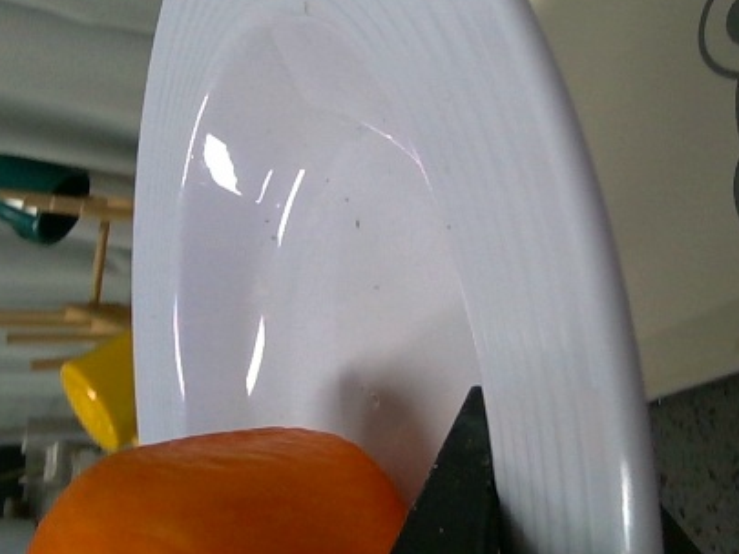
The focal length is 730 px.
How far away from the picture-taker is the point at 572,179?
0.06 meters

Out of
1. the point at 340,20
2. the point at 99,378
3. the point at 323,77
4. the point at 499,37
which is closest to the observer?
the point at 499,37

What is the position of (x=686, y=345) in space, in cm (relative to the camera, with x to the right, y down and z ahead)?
(8.5, 1.8, 18.8)

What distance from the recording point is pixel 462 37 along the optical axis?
0.07 m

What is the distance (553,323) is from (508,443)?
0.66 inches

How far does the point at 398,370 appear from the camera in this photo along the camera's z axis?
15.0 centimetres

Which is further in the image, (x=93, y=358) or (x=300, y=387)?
(x=93, y=358)

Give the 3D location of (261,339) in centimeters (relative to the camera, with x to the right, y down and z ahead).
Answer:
(-3.0, 1.8, 21.2)

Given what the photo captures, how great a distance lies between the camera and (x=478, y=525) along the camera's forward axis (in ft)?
0.24

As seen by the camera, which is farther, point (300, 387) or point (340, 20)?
point (300, 387)

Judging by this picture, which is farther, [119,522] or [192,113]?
[192,113]

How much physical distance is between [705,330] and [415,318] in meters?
0.09

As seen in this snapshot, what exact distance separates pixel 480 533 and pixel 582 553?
1.1cm

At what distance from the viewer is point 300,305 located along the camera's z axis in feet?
0.63

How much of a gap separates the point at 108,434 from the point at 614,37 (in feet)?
1.29

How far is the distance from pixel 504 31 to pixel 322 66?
0.266ft

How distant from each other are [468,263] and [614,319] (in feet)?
0.07

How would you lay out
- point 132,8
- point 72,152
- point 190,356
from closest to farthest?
point 190,356 < point 132,8 < point 72,152

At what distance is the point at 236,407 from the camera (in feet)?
0.72

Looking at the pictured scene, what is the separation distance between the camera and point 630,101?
0.21m

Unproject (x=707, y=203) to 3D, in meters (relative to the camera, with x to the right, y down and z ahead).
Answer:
(0.090, -0.020, 0.185)

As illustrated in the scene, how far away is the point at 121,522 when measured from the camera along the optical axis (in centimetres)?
11.8

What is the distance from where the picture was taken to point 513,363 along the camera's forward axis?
0.07 metres
